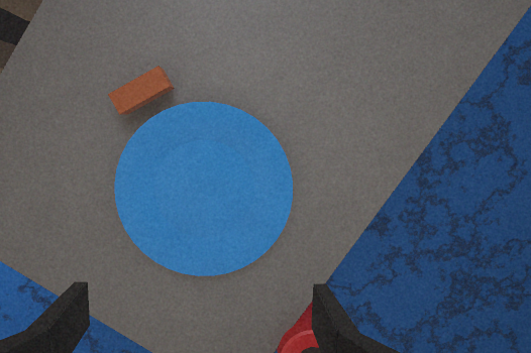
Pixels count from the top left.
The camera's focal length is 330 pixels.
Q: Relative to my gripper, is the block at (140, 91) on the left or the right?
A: Left.
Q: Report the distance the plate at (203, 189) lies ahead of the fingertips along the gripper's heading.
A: 30.0cm.
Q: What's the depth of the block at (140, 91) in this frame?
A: 38.8cm.
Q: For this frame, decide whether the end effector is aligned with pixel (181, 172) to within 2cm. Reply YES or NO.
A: NO.
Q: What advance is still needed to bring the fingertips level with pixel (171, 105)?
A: 30.6cm.
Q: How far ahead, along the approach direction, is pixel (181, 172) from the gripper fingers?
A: 30.0cm.
